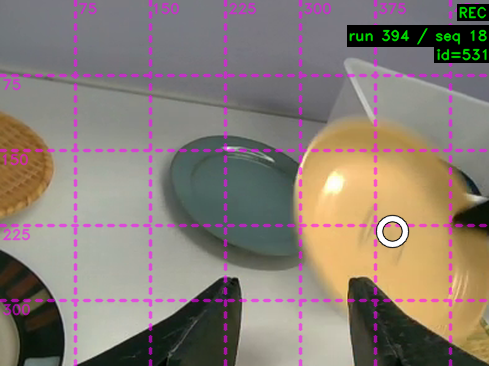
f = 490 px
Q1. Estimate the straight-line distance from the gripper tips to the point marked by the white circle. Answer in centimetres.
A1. 27.1 centimeters

